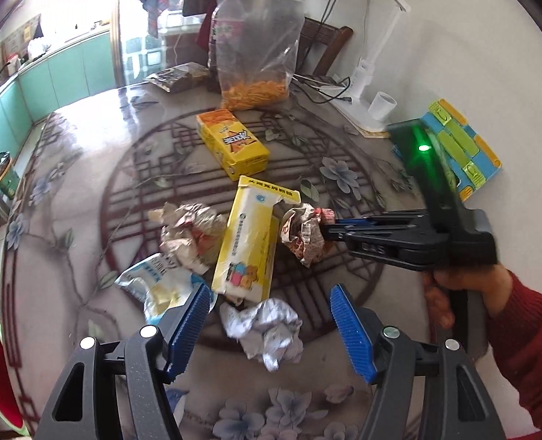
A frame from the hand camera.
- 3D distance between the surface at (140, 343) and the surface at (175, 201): 0.233 m
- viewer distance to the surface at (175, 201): 0.274 m
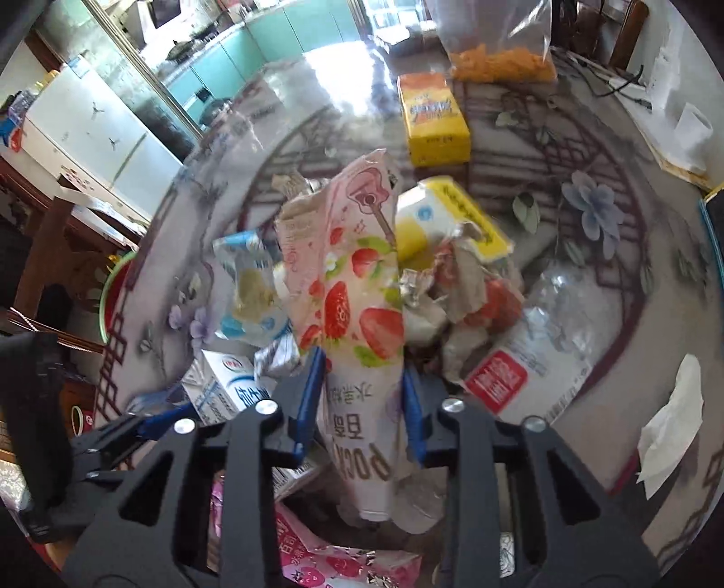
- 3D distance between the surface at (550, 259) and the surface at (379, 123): 0.239 m
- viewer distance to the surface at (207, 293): 0.261 m
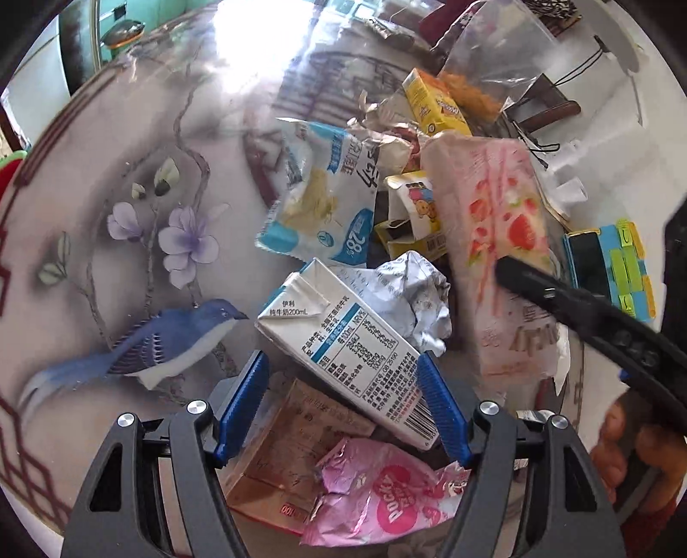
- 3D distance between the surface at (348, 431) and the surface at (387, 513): 0.062 m
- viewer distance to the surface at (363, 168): 0.155 m
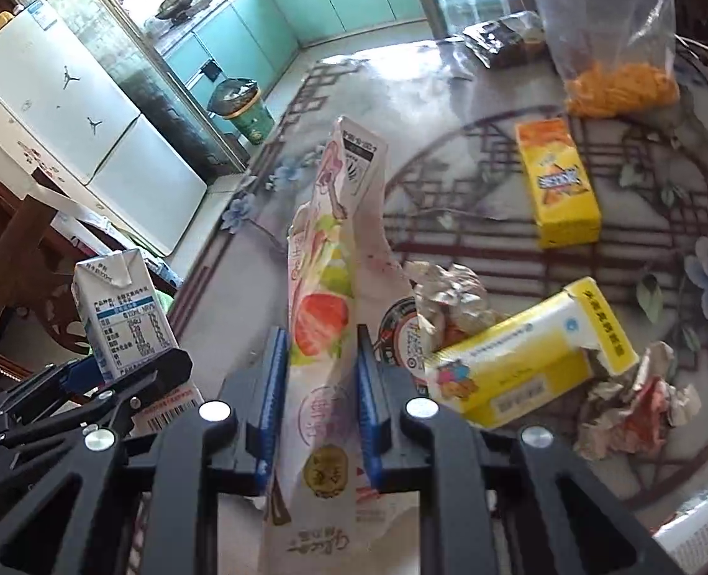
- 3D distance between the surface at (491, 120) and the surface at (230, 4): 2.365 m
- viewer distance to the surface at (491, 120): 0.412 m
